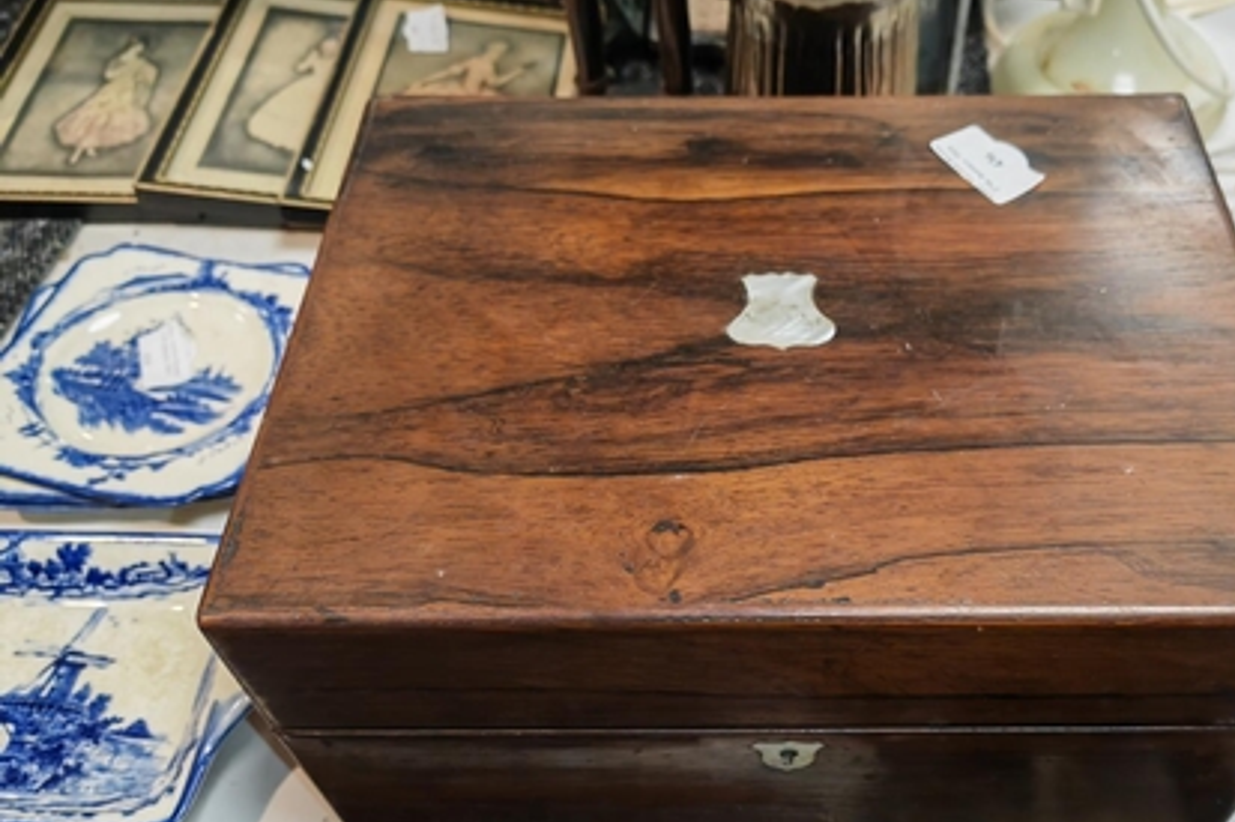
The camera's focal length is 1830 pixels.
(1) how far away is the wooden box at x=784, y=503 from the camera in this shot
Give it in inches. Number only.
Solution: 18.6
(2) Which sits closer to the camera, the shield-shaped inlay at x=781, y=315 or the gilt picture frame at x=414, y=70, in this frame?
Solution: shield-shaped inlay
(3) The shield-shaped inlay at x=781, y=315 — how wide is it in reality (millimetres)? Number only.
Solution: 25
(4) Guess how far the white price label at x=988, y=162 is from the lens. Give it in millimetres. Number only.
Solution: 551
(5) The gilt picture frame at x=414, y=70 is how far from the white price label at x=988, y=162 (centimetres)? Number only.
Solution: 26.0
